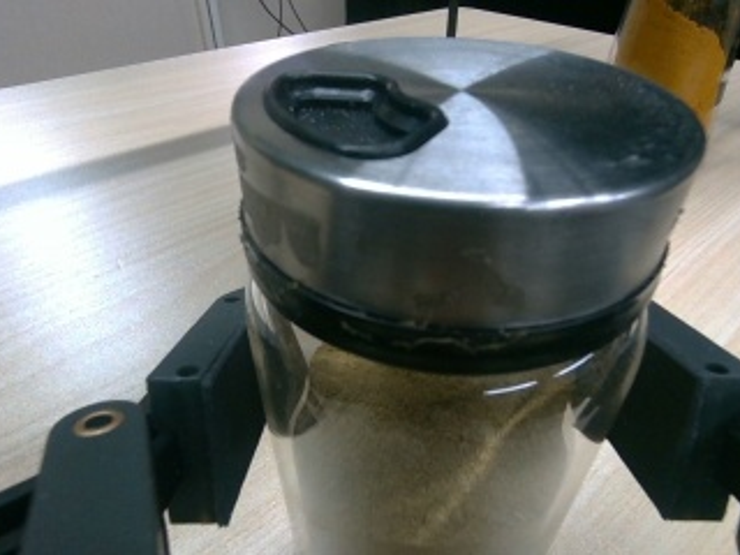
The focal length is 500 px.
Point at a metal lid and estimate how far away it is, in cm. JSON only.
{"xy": [486, 225], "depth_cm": 5.3}
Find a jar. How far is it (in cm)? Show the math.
Position in the image: (676, 42)
Edges: (620, 28), (732, 64)
Size in pixels = √((732 - 620)² + (64 - 28)²) = 118 px
Physical size ≈ 8.0 cm
Distance = focal length · physical size / size in pixels = 500 · 8.0 / 118 = 33.9 cm
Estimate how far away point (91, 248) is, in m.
0.296
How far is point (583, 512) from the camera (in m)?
0.171
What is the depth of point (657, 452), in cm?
8.2
